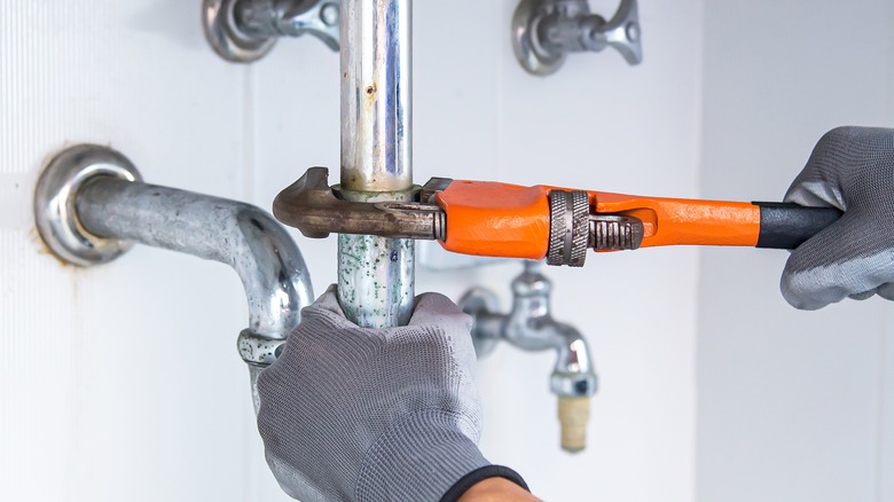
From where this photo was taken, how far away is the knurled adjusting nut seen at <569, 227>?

26.0 inches or so.

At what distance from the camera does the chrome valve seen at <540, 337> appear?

Somewhere near 40.4 inches.

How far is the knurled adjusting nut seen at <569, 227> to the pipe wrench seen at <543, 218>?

I get 0.5 inches.

